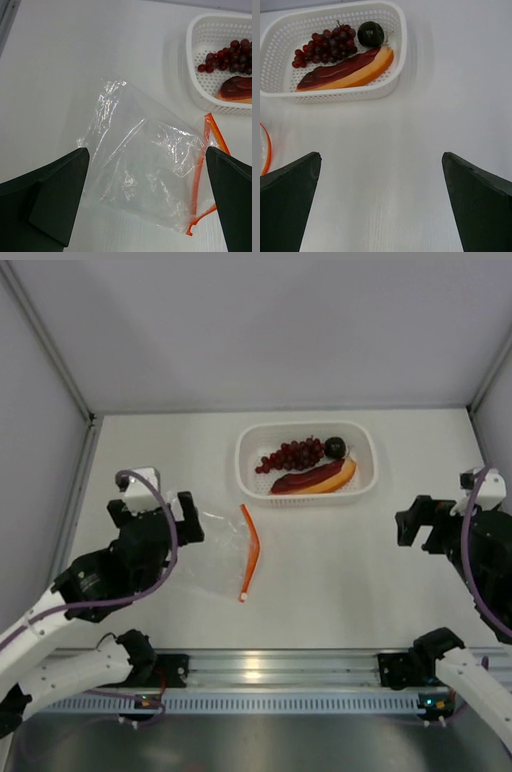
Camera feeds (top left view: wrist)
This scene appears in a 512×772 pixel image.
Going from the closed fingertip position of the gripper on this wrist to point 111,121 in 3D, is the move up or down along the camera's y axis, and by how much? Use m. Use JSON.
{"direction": "up", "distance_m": 0.030}

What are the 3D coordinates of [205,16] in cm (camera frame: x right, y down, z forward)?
(18.0, -25.2, 45.0)

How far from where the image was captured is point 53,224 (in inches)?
3.90

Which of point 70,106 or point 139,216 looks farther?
point 70,106

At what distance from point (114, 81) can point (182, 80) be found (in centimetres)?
16.3

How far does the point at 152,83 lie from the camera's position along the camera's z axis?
0.482 metres

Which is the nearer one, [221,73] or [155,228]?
[155,228]

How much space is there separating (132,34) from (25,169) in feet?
1.316

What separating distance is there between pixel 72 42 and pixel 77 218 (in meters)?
0.404

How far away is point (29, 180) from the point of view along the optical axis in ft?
0.296

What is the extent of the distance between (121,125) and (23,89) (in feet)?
0.757

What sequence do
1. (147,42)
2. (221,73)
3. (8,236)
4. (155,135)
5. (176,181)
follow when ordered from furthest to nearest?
(147,42) → (221,73) → (155,135) → (176,181) → (8,236)

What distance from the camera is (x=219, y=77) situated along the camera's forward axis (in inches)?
19.08

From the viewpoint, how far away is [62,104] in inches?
18.14

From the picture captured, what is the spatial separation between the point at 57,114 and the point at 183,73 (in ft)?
1.013

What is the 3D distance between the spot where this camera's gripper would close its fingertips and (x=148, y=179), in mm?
272

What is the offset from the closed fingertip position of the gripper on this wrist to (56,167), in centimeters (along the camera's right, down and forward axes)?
(-5.1, 0.2, -4.1)

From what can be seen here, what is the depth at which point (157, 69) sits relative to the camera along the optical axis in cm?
49.6

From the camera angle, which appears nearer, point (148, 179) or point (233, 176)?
point (233, 176)

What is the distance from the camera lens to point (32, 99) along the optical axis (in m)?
0.465

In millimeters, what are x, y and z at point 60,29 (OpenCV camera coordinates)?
(-165, -244, 534)

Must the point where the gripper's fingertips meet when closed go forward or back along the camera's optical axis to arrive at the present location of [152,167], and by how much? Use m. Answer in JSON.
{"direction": "forward", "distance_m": 0.264}

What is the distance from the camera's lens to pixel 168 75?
490 mm

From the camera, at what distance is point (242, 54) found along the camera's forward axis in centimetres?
45.0

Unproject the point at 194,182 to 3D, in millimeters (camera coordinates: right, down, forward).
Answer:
(139, 115, 401)

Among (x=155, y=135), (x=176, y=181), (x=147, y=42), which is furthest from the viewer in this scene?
(x=147, y=42)

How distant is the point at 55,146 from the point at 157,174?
0.702ft
